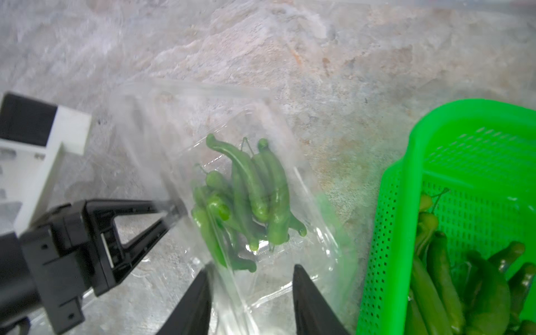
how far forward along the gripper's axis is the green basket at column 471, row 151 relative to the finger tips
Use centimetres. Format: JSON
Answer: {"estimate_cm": 13.0}
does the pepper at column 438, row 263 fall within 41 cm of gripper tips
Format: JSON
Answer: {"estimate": true}
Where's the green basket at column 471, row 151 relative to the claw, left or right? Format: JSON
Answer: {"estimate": "right"}
